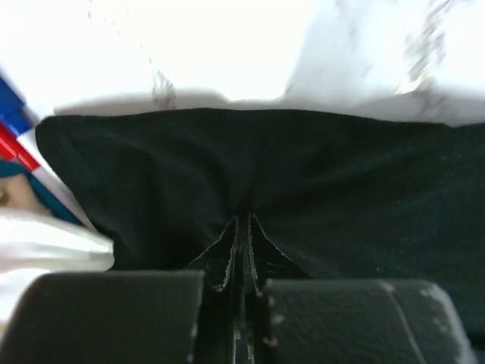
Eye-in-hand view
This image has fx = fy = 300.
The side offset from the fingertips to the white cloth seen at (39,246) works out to 0.103 m to the left.
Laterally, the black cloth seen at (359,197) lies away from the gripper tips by 0.048 m to the right.
